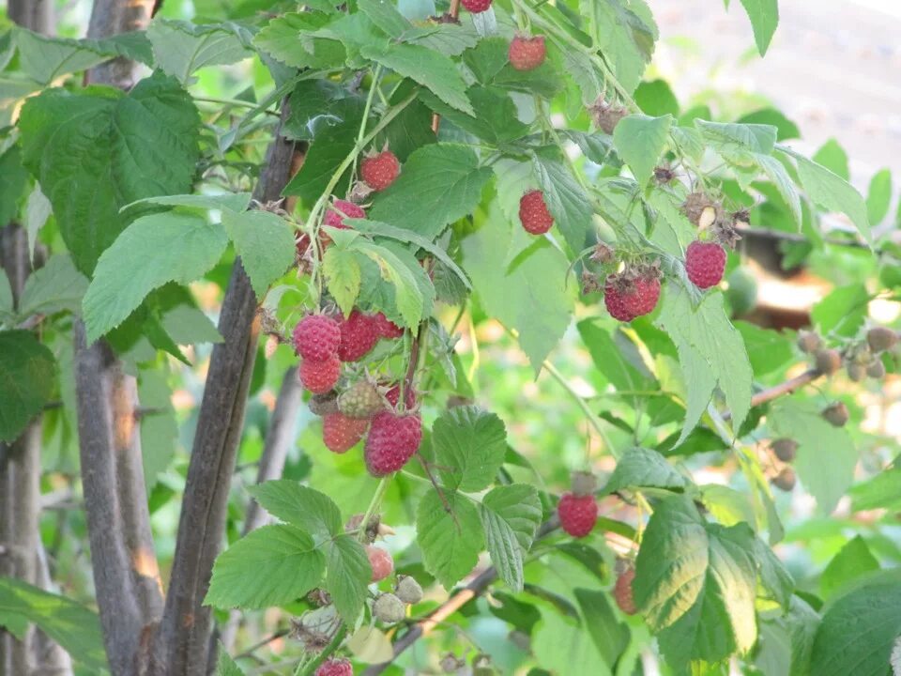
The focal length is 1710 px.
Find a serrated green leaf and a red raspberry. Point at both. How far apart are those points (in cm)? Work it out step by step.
Serrated green leaf: at (109, 155), depth: about 65.0 cm
Red raspberry: at (391, 442), depth: about 57.7 cm
Offset in the image plane: about 15.1 cm
Depth offset = 65.0 - 57.7 = 7.3 cm
Distance = sqrt(offset in the image plane^2 + depth offset^2) = sqrt(15.1^2 + 7.3^2) = 16.8 cm
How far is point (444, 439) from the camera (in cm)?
61.0
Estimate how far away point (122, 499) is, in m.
0.727
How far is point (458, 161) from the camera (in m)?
0.595
